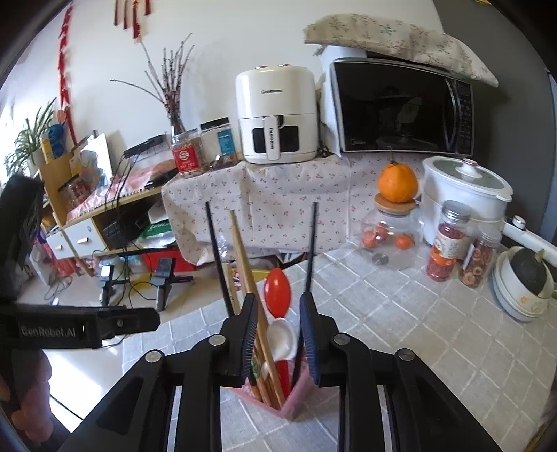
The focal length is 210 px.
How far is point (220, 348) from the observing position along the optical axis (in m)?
0.073

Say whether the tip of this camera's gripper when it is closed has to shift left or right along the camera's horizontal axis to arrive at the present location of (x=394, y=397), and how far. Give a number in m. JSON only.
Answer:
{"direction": "right", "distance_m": 0.041}

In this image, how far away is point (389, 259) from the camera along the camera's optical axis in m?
0.407

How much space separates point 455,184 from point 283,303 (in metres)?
0.369

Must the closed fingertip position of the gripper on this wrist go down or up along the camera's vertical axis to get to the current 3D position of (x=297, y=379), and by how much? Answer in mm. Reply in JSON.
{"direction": "down", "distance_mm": 103}

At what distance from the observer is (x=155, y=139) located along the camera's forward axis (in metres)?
0.748

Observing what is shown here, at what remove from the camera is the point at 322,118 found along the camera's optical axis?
532 millimetres

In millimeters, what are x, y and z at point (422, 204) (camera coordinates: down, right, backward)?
(-91, 322, -404)

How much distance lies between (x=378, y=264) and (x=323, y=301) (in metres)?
0.146

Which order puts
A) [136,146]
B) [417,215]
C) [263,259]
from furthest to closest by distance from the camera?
[136,146], [263,259], [417,215]

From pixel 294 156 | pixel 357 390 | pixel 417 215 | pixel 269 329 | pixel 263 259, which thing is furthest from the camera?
pixel 263 259

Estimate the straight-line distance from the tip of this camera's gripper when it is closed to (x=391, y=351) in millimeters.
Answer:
233

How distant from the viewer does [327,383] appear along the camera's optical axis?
6.8 cm

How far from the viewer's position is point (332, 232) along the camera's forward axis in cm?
62.8

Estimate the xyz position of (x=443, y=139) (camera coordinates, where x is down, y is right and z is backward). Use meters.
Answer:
(-0.301, 0.468, -0.427)

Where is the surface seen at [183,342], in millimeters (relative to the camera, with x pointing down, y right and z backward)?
(171, -167, -317)

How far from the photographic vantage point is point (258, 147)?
1.809 ft

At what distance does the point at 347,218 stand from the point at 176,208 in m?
0.546

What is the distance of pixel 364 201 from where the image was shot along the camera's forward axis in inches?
23.44

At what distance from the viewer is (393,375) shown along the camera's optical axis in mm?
61

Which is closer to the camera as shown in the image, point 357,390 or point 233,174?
point 357,390

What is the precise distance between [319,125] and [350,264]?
1.371 feet

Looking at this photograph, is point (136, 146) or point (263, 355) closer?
point (263, 355)

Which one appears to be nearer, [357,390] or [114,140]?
[357,390]

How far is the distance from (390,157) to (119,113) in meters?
1.173

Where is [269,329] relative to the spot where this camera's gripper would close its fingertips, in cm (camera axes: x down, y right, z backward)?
(4.0, -1.1, -5.6)

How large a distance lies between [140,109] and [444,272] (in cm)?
121.2
